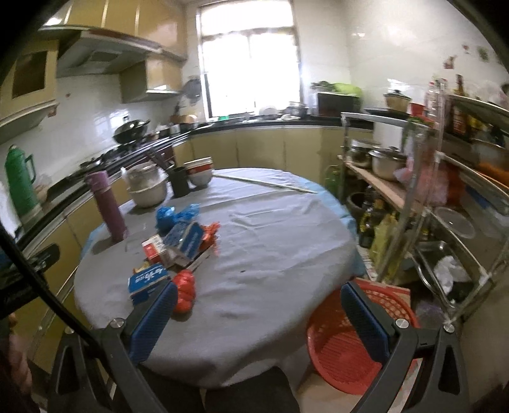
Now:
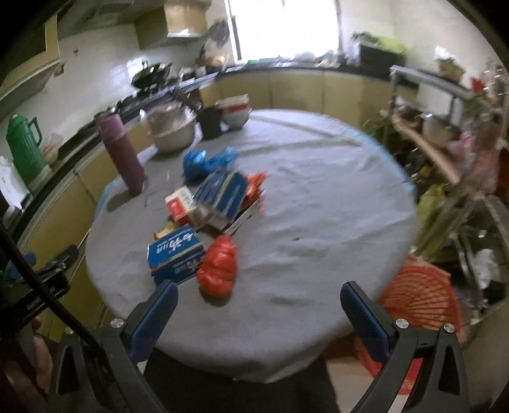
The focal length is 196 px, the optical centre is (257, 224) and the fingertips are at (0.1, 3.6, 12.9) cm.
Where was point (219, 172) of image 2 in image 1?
[183, 223]
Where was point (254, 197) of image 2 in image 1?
[210, 242]
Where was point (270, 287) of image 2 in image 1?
[221, 307]
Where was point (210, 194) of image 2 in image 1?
[175, 239]
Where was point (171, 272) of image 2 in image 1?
[146, 296]
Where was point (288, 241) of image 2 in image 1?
[236, 273]
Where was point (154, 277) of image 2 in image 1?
[133, 300]
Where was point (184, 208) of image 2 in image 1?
[157, 250]
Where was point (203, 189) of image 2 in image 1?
[170, 236]
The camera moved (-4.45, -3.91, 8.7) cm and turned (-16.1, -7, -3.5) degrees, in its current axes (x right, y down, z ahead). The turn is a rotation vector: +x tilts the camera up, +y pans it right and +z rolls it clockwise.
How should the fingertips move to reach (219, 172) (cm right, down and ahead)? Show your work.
Match in image 1: (183, 223)
Lens distortion: too large to triangulate
Depth by eye ≈ 30.5 cm
Right of the camera ≈ -6.2 cm
Down from the camera ≈ -8.3 cm
Offset = (right, down, depth) - fingertips = (-6.2, -8.3, 30.5) - (0.1, 3.6, 12.9) = (-6.3, -11.9, 17.6) cm
Between the fingers? no
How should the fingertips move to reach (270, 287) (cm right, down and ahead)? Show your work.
Match in image 1: (221, 307)
Lens distortion: too large to triangulate
Depth by eye ≈ 25.2 cm
Right of the camera ≈ 1.8 cm
Down from the camera ≈ 8.5 cm
Offset = (right, down, depth) - fingertips = (1.8, 8.5, 25.2) - (0.1, 3.6, 12.9) = (1.7, 4.9, 12.3) cm
Between the fingers? no
